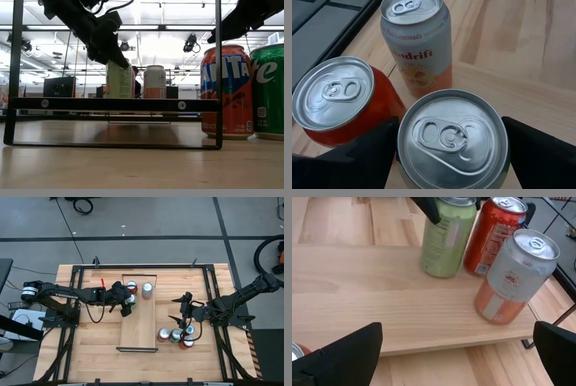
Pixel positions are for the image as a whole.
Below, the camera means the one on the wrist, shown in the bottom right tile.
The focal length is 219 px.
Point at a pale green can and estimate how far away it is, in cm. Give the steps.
Pixel: (445, 233)
Endpoints: (424, 225), (468, 238)
Apparent size = √((468 − 424)² + (238 − 225)²) = 46 px
True size ≈ 6.3 cm
Depth = focal length × true size / apparent size = 219 × 6.3 / 46 = 30.0 cm
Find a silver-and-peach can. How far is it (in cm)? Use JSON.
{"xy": [512, 277], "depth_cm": 25.1}
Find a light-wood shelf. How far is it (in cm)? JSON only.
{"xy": [347, 297], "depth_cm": 29.6}
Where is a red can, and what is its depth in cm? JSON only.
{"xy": [496, 230], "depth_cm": 30.6}
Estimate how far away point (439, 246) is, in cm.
30.8
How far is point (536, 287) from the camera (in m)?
0.257
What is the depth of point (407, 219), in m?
0.533
